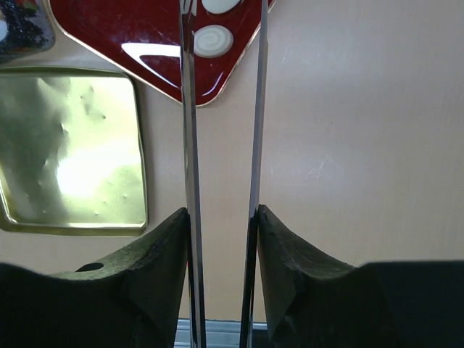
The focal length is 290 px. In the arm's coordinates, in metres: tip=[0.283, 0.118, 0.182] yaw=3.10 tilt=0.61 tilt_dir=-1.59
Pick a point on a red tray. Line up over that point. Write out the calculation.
Red tray: pixel (104, 25)
Going straight down, the gripper lands at: (231, 155)
Error right in the picture: about -0.113 m
Error up in the picture: about 0.124 m
Picture right, in the arm's axes = (cos(yaw), sin(yaw)) = (cos(3.10), sin(3.10)) = (-0.999, 0.042)
Picture up, in the arm's axes = (-sin(yaw), cos(yaw)) = (-0.042, -0.999)
Move = error right * picture right + error up * picture up = -0.113 * (-0.999, 0.042) + 0.124 * (-0.042, -0.999) = (0.108, -0.129) m
Target = tip + move = (0.283, 0.118) + (0.108, -0.129) = (0.391, -0.011) m
Length of the move = sqrt(0.108^2 + (-0.129)^2) = 0.168 m
Lined up to begin with (within 0.02 m)? 0.168 >= 0.02, so no
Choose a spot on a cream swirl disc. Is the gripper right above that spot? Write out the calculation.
Cream swirl disc: pixel (213, 39)
Going straight down, the gripper lands at: (231, 155)
Error right in the picture: about -0.012 m
Error up in the picture: about 0.108 m
Picture right, in the arm's axes = (cos(yaw), sin(yaw)) = (cos(3.10), sin(3.10)) = (-0.999, 0.042)
Picture up, in the arm's axes = (-sin(yaw), cos(yaw)) = (-0.042, -0.999)
Move = error right * picture right + error up * picture up = -0.012 * (-0.999, 0.042) + 0.108 * (-0.042, -0.999) = (0.007, -0.108) m
Target = tip + move = (0.283, 0.118) + (0.007, -0.108) = (0.290, 0.010) m
Length of the move = sqrt(0.007^2 + (-0.108)^2) = 0.108 m
Lined up (within 0.02 m)? 0.108 >= 0.02, so no
